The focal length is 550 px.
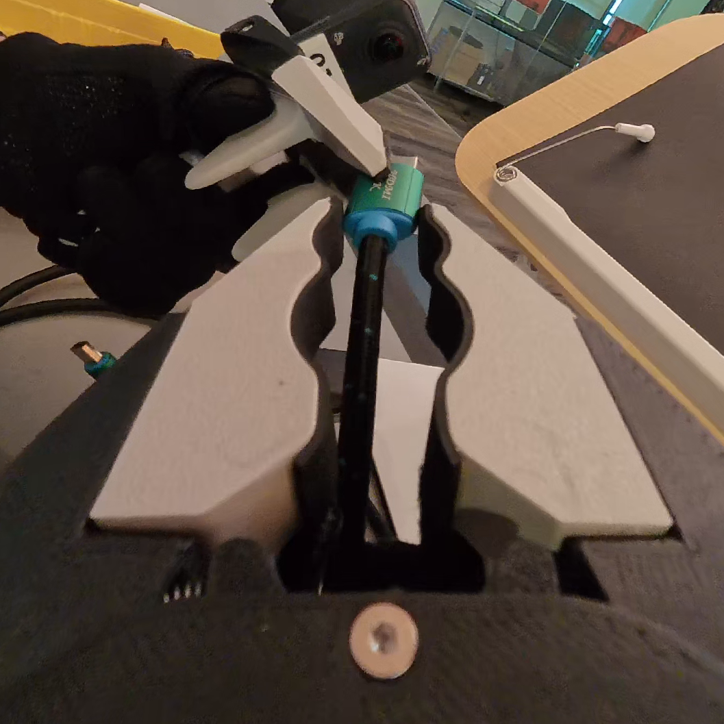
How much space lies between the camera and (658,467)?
0.236ft

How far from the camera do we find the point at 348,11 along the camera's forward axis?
0.815 ft

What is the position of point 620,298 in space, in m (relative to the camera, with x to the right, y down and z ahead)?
(0.115, -0.030, 0.238)

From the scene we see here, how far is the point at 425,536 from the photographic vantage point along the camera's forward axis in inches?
12.40

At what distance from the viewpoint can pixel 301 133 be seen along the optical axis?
0.554 ft

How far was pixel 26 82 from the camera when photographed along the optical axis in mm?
210

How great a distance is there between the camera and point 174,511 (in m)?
0.069

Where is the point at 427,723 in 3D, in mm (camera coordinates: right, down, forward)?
(5, 28, 51)

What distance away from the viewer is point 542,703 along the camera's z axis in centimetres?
5.1

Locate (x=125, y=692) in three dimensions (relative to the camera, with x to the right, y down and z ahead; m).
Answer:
(-0.020, 0.026, 0.053)

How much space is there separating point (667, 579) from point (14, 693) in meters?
0.062

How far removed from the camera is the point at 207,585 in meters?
0.067

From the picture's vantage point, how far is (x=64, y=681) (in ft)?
0.176
